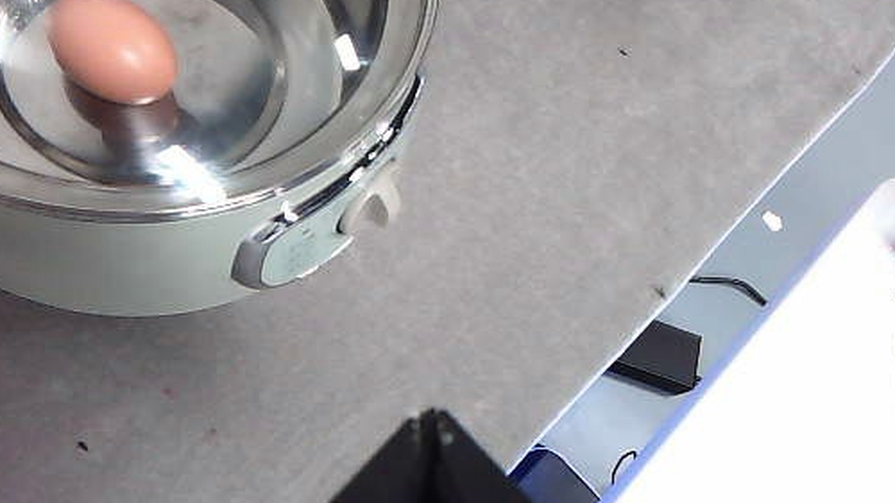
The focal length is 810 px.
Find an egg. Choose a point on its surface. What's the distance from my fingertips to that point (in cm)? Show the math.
Where the fingertips would meet: at (429, 438), depth: about 13.3 cm
Egg: at (113, 49), depth: about 33.3 cm
Forward = object depth - fingertip depth = 33.3 - 13.3 = 20.0 cm
Right of the fingertips: about -12.9 cm
Down from the fingertips: about -11.9 cm
Straight-line distance = sqrt(forward^2 + right^2 + down^2) = sqrt(20.0^2 + (-12.9)^2 + (-11.9)^2) = 26.6 cm
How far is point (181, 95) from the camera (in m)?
0.40
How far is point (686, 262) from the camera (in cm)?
49.1
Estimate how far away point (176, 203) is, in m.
0.28
